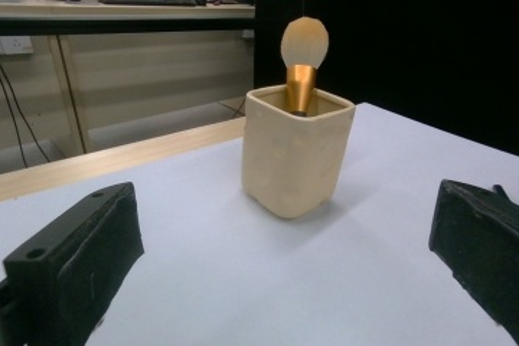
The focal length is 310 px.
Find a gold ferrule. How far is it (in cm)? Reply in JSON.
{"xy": [302, 72], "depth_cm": 30.2}
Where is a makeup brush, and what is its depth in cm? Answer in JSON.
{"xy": [306, 33], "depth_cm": 29.7}
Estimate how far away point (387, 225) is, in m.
0.314
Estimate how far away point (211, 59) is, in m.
1.641
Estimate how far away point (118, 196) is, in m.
0.082
